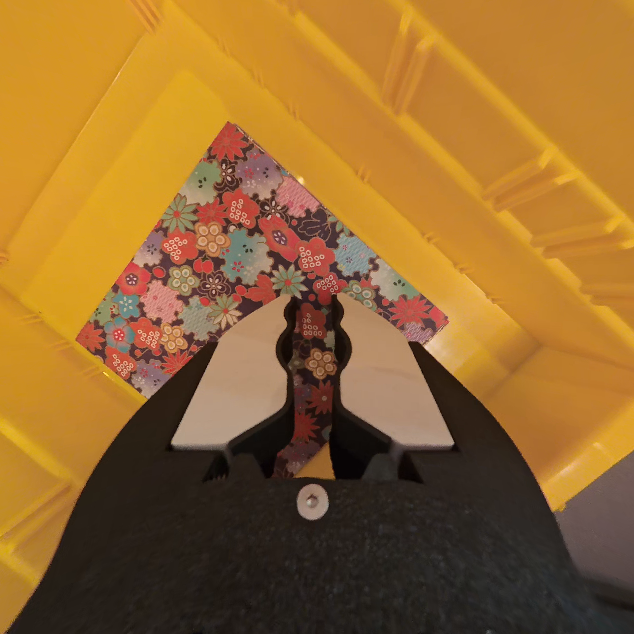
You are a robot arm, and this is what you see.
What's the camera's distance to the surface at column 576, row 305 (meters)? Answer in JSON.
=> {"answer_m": 0.098}
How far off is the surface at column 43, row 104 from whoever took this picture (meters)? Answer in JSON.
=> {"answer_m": 0.124}
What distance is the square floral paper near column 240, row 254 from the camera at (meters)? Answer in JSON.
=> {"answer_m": 0.142}
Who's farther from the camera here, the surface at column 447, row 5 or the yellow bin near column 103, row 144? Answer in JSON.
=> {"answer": "yellow bin near column 103, row 144"}
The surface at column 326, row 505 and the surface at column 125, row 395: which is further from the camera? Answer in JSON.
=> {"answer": "surface at column 125, row 395"}
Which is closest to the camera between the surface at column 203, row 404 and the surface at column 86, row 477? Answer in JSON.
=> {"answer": "surface at column 203, row 404"}
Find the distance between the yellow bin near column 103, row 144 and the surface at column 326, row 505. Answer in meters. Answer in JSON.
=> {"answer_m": 0.196}
